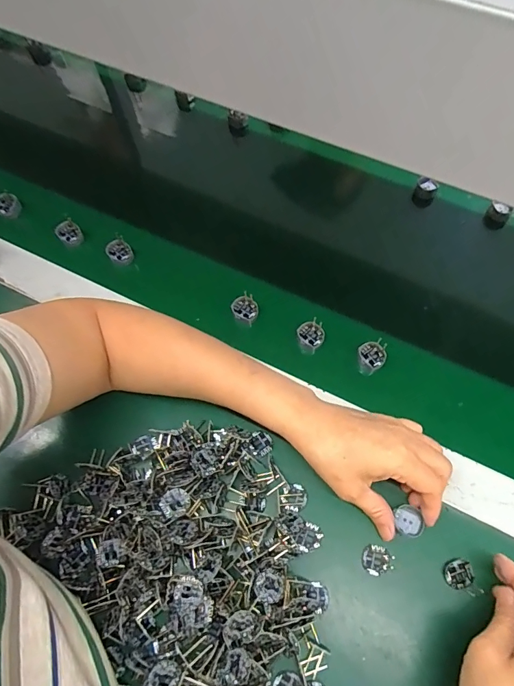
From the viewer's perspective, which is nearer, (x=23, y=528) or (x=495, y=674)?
(x=495, y=674)

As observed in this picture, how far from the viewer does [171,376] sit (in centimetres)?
34.9

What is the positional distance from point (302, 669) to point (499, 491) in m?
0.226

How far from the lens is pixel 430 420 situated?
1.288ft

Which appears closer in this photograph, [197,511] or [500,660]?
[500,660]

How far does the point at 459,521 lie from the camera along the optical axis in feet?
1.063

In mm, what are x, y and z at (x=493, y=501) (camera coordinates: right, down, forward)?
(212, 142, 333)

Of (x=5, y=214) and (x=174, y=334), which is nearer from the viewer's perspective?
(x=174, y=334)

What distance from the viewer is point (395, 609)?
0.984 feet

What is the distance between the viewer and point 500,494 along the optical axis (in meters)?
0.336

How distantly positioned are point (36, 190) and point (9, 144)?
820 millimetres

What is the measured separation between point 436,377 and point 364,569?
0.663 ft

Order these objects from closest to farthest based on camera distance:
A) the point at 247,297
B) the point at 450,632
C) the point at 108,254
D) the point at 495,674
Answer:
1. the point at 495,674
2. the point at 450,632
3. the point at 247,297
4. the point at 108,254

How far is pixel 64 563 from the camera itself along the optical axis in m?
0.335

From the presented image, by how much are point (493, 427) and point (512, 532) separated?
0.098 m

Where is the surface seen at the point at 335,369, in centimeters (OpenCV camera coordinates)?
(8.5, 3.1, 43.1)

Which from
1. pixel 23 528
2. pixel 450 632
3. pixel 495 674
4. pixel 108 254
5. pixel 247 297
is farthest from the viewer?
pixel 108 254

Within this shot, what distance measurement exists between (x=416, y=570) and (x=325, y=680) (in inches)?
4.38

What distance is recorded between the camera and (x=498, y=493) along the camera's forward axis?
13.25 inches

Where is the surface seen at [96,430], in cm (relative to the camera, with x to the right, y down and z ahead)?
(-15.3, 8.7, 39.2)

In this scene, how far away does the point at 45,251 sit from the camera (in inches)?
20.26

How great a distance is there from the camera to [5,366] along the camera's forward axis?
11.02 inches

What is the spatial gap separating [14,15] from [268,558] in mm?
372
